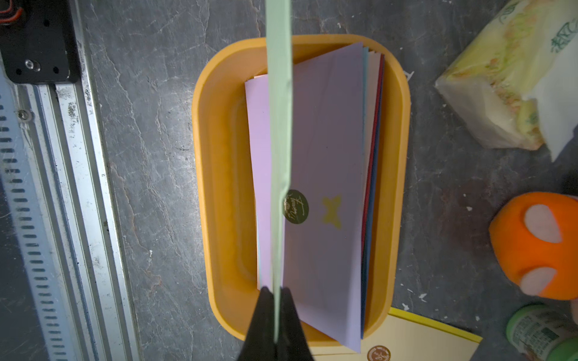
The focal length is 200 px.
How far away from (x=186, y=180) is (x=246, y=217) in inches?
3.12

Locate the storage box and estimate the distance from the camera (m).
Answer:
(219, 187), 0.193 m

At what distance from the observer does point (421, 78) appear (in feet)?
0.671

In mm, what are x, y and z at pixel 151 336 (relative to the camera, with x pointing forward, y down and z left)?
(274, 197, 174)

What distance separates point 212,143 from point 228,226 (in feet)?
0.270

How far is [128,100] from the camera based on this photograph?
219 mm

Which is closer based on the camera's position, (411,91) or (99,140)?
(411,91)

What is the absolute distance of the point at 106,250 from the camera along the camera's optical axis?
0.253 meters

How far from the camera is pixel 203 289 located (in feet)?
0.846

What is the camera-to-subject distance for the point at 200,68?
211mm

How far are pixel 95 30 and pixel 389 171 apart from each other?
312mm

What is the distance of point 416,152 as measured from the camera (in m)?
0.218

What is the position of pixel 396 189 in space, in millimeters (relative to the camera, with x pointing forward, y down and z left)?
(155, 6, -90)

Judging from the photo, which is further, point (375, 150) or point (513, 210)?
point (513, 210)

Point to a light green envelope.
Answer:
(279, 125)

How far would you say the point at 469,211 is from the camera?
0.227 meters

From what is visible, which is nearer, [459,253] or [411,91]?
[411,91]

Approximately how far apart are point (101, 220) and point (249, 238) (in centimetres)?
18.2

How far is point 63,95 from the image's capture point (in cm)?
22.0

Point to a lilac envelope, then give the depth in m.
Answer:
(328, 155), 0.155 m
